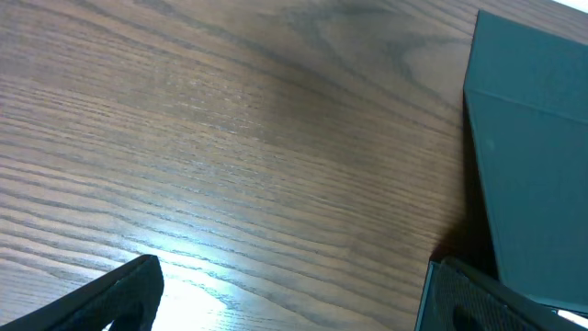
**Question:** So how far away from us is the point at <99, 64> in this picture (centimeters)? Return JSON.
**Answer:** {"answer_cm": 23.6}

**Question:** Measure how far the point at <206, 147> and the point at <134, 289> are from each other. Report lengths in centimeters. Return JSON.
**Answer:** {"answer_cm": 17.6}

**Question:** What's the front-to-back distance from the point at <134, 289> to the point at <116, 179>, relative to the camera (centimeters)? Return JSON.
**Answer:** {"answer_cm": 15.6}

